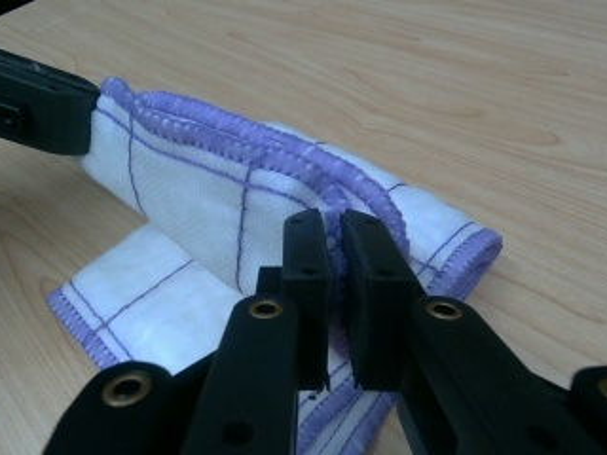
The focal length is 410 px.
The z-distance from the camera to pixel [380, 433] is 14.0 centimeters.
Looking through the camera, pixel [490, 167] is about 21.3 centimeters away.
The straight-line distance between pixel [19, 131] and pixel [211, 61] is 20.7 centimeters.
